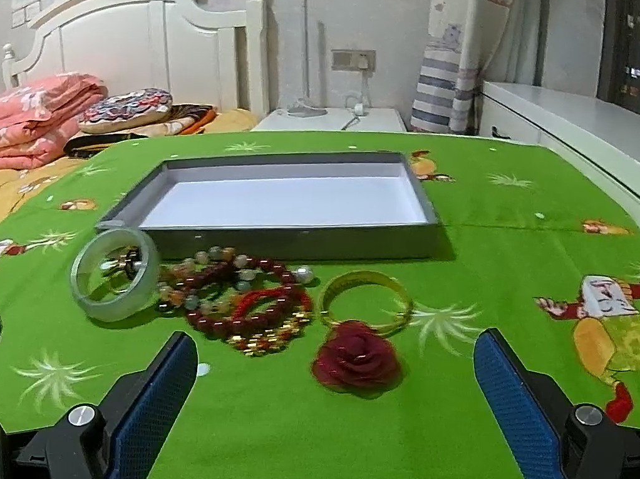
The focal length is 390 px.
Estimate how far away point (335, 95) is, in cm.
152.0
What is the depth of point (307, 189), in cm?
41.9
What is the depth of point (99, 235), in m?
0.269
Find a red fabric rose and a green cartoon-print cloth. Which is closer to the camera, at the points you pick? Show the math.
Red fabric rose: at (352, 359), depth ≈ 19.6 cm
Green cartoon-print cloth: at (283, 472), depth ≈ 15.7 cm
Depths: 15.7 < 19.6
Closer: green cartoon-print cloth
